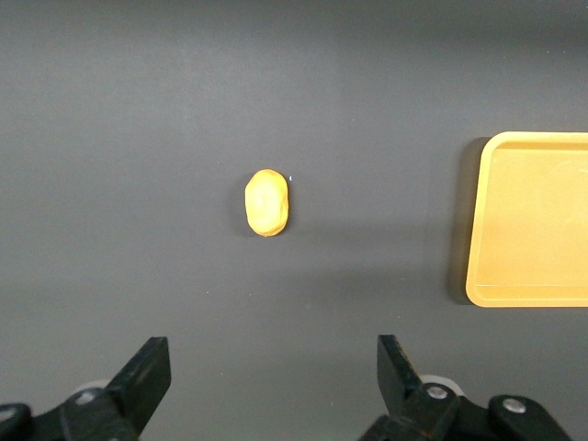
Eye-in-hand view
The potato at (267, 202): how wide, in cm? 6.2 cm
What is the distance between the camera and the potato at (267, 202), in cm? 47.9 cm
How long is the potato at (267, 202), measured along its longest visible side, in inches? 3.7 in
